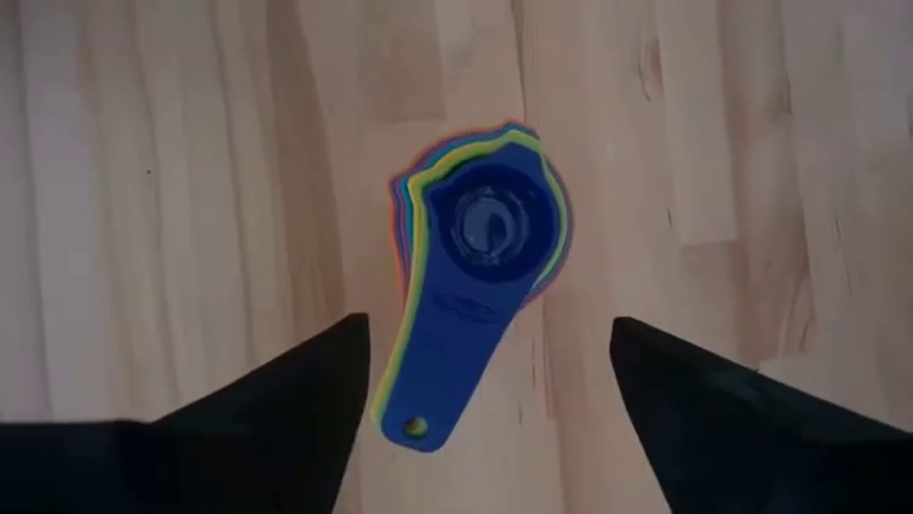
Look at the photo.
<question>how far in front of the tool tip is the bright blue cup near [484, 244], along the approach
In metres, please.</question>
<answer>About 0.091 m along the axis.</answer>
